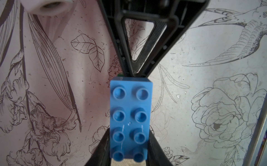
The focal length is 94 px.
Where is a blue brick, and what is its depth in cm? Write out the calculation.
Position in the image: (130, 119)
Edge pixels: (109, 118), (150, 120)
Size in the image = sqrt((150 - 109)**2 + (120 - 118)**2) = 41 px
Physical size ~ 3.3 cm
Depth = focal length * physical size / size in the image = 94 * 3.3 / 41 = 7.6 cm
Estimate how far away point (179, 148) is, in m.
0.189
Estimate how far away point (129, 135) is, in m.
0.079
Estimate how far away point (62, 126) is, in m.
0.181
